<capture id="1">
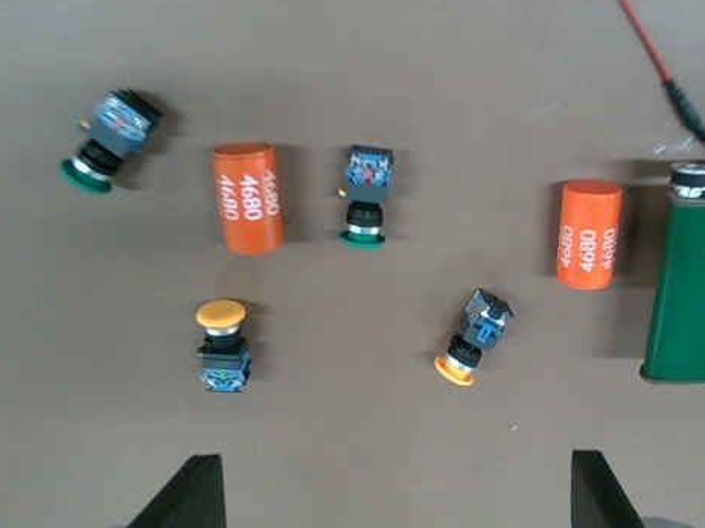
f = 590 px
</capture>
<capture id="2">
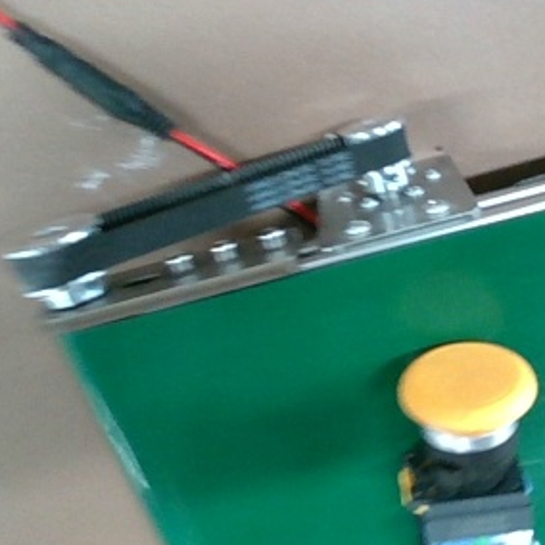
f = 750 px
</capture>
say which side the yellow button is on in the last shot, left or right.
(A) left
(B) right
(B)
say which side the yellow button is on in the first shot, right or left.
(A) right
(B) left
(B)
